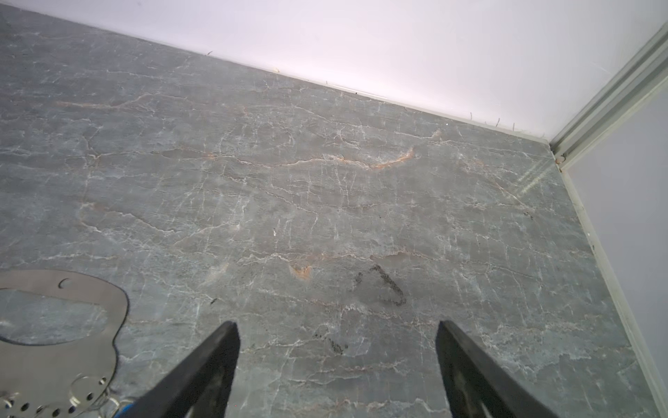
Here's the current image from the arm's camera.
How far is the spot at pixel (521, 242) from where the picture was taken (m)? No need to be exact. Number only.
0.26
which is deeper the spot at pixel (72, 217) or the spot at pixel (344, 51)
spot at pixel (344, 51)
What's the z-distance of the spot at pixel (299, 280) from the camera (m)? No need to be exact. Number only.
0.21
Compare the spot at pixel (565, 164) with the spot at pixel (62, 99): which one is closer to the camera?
spot at pixel (62, 99)
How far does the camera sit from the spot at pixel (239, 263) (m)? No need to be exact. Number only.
0.22
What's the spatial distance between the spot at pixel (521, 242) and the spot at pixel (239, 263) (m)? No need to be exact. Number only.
0.30
